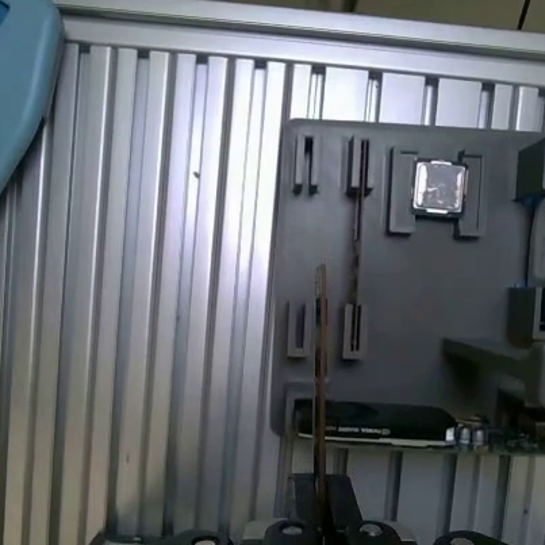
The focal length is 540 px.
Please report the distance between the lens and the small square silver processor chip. 0.348 meters
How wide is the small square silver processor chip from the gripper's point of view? 0.034 meters
